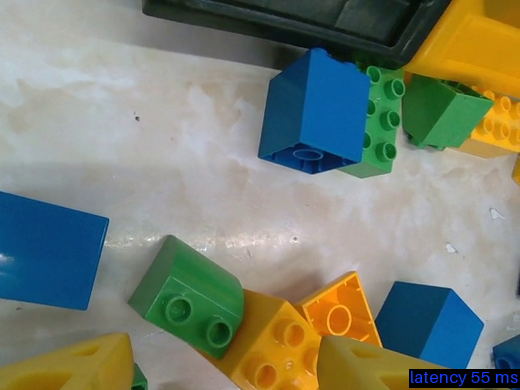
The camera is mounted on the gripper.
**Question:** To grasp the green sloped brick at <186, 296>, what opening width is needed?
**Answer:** 3.9cm

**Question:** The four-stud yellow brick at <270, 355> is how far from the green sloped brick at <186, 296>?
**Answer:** Just about 3.4cm.

